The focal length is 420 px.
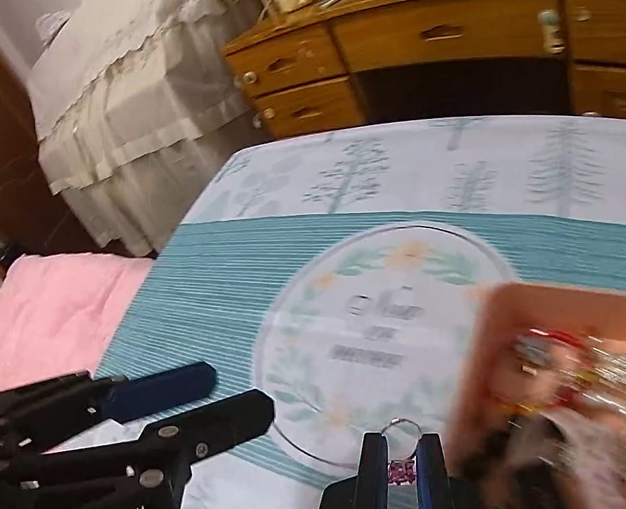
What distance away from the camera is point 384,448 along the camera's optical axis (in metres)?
0.104

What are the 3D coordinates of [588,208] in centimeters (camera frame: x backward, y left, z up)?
(-27.0, -20.4, 4.5)

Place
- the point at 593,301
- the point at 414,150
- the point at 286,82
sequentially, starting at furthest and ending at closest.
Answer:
the point at 286,82, the point at 414,150, the point at 593,301

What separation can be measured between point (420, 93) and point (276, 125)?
453mm

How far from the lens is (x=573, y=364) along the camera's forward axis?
7.51 inches

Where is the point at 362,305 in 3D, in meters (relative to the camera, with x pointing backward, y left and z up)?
(-0.305, -0.036, -0.037)

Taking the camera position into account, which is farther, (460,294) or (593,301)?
(460,294)

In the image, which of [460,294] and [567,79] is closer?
[460,294]

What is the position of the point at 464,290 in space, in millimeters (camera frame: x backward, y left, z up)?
(-272, -102, -23)

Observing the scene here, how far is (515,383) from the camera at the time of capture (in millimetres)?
206

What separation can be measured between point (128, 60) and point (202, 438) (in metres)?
1.431

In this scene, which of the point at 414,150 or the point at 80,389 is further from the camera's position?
the point at 414,150

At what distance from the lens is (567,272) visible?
24.3cm

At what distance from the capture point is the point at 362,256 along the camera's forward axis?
0.340 metres

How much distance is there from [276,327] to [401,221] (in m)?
0.134

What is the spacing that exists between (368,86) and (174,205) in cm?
91.9

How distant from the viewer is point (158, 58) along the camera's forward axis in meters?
1.107

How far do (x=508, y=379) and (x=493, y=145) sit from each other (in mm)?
245

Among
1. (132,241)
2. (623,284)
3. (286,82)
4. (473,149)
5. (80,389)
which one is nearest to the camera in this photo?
(80,389)

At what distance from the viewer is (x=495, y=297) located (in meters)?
0.209

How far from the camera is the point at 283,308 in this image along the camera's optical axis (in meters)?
0.343

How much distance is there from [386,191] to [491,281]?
0.491 feet

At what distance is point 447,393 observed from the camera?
0.228 meters
